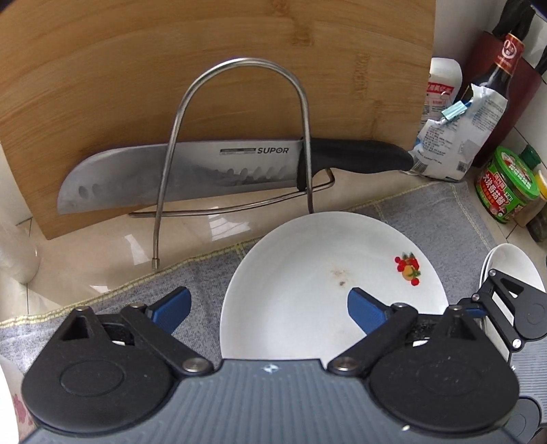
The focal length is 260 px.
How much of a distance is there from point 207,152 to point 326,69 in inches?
3.93

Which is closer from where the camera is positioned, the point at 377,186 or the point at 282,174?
the point at 282,174

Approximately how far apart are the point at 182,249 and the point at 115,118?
0.121m

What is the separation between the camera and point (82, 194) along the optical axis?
127 millimetres

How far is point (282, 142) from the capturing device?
0.515ft

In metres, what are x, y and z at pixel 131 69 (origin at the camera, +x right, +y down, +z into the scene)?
(-0.075, -0.086, 0.103)

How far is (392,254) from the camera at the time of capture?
202 millimetres

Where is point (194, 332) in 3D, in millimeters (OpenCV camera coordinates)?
(-56, 76, 172)

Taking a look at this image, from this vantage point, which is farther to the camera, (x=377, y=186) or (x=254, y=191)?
(x=377, y=186)

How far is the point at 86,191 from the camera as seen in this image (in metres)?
0.127

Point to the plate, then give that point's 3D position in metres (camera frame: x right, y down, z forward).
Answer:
[308, 290], at (0.029, 0.048, 0.194)

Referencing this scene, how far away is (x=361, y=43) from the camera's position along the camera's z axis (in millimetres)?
142

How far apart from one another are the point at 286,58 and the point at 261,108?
3.8 cm

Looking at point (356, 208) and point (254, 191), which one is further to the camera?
point (356, 208)

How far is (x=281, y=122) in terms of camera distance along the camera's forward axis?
160mm

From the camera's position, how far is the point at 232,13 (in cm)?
10.4

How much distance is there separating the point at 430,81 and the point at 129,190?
34.3 cm

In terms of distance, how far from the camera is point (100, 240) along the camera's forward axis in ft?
0.657
